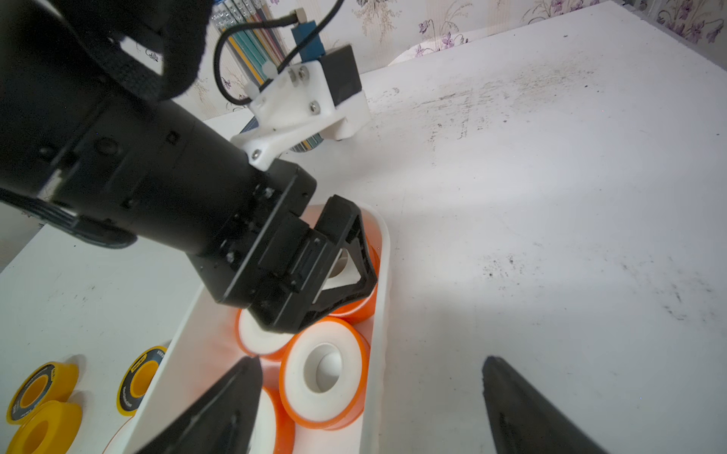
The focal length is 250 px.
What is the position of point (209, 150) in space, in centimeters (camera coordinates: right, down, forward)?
(-6.8, -3.1, 11.2)

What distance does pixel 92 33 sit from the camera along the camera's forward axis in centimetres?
7.5

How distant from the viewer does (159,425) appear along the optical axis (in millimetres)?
176

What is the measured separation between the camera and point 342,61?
0.153m

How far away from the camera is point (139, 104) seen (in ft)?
0.302

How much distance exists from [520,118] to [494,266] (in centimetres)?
20.0

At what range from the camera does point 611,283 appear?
0.195 metres

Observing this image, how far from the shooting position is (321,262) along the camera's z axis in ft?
0.399

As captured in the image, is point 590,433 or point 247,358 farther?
point 590,433

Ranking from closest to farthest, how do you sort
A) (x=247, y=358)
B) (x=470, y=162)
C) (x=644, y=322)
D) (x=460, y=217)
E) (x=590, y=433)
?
(x=247, y=358)
(x=590, y=433)
(x=644, y=322)
(x=460, y=217)
(x=470, y=162)

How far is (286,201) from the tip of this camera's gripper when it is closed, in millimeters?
74

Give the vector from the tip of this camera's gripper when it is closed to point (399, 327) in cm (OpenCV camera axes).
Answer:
(2.9, 3.1, 12.4)

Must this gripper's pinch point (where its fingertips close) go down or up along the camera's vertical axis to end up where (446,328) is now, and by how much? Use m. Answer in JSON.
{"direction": "down", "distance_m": 0.028}

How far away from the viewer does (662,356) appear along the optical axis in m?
0.165

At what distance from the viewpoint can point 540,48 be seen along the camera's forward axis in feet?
1.288

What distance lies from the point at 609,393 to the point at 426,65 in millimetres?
476

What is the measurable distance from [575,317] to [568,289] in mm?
21

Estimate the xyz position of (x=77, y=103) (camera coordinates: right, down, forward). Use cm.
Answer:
(-8.9, -3.5, 7.9)

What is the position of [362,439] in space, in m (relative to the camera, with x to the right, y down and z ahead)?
(-0.001, 0.099, 0.127)

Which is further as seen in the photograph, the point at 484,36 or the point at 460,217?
the point at 484,36

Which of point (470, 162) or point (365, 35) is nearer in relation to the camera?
point (470, 162)

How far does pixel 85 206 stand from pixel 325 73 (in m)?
0.121

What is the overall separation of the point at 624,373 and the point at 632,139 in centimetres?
22.1

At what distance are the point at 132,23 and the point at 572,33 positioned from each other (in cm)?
54.5

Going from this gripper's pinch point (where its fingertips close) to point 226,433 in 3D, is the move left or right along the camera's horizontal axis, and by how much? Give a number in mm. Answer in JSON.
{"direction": "left", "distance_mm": 42}

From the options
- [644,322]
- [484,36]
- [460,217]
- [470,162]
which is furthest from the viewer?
[484,36]

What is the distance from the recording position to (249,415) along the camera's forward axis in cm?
8.7
